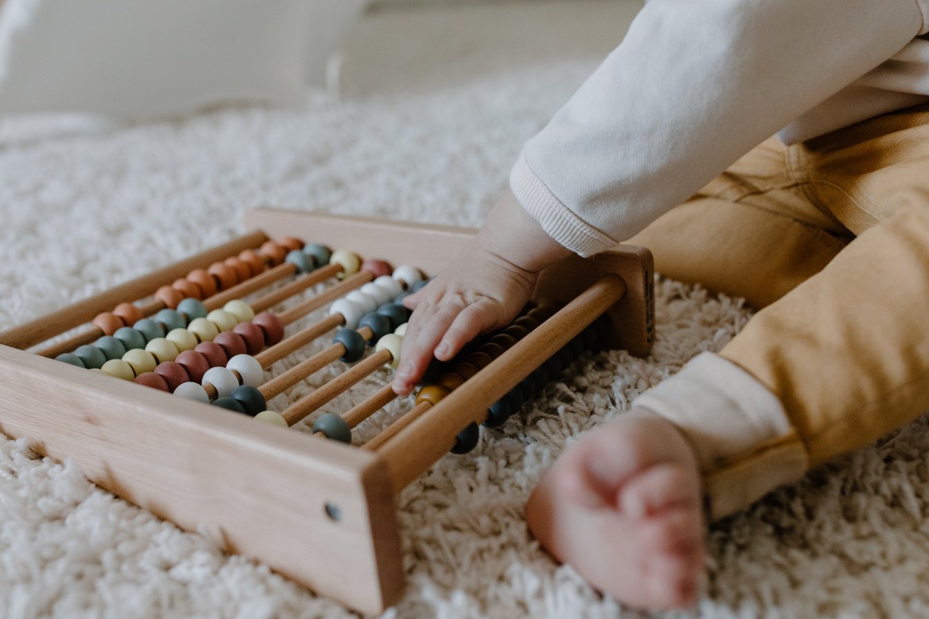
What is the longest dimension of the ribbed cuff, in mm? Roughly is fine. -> 67 mm
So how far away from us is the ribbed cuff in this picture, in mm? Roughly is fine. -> 701 mm
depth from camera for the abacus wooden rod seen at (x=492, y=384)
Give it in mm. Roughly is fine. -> 637 mm
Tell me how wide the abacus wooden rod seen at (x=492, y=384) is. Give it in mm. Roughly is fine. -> 16 mm
